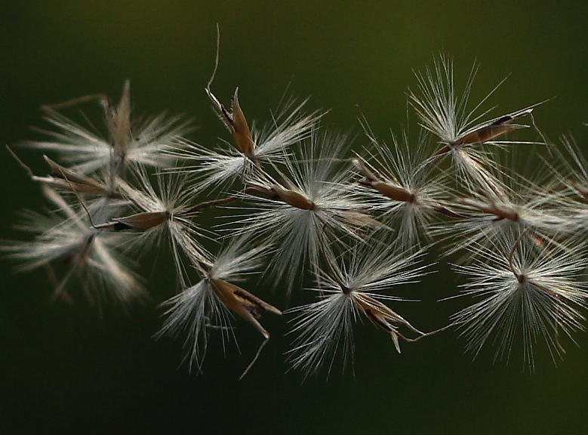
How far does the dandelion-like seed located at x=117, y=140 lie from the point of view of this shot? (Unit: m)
0.062 m
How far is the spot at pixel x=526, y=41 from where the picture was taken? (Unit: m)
0.085 m
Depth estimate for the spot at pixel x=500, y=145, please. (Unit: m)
0.056 m
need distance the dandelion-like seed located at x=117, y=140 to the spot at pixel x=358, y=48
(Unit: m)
0.032 m
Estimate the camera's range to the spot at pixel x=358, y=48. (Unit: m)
0.086 m
